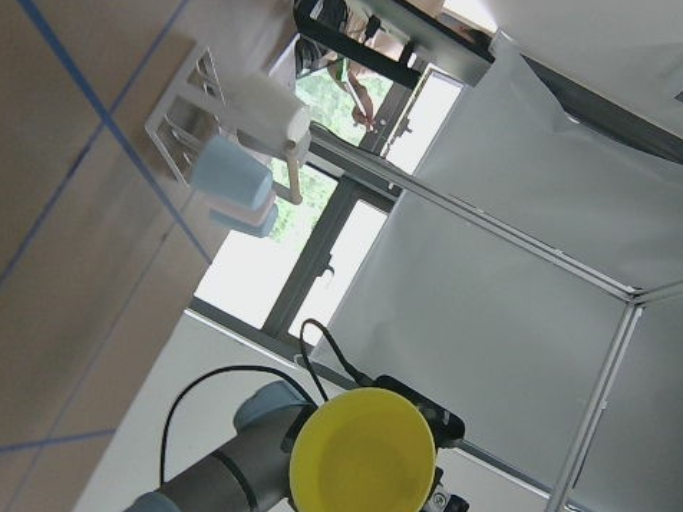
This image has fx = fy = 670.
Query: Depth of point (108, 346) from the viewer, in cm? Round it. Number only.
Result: 112
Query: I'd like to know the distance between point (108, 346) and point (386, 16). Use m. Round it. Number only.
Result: 0.75
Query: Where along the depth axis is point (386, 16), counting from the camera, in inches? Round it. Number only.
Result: 48
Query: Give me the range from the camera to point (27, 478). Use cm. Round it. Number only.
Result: 106
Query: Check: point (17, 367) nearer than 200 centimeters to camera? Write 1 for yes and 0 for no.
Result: 1
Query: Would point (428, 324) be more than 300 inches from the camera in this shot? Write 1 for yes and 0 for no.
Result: 0
